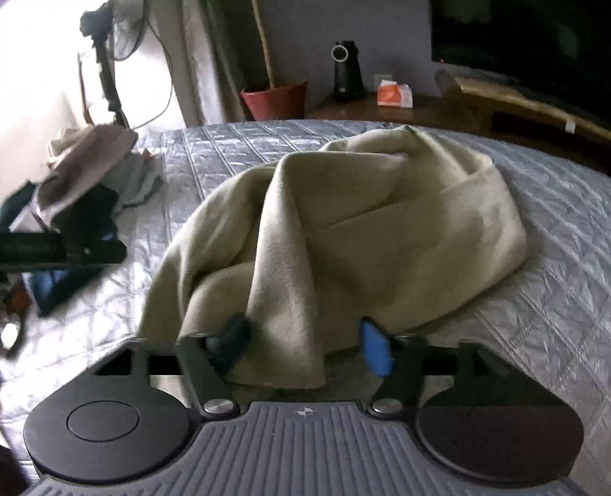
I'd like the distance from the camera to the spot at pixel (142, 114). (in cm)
95.3 cm
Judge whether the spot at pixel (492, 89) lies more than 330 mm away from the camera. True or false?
true
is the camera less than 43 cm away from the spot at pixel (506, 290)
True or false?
true
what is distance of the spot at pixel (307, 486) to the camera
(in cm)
3.8 cm
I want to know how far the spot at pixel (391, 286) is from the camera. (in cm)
16.7 cm
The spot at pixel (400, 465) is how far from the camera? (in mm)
40 mm
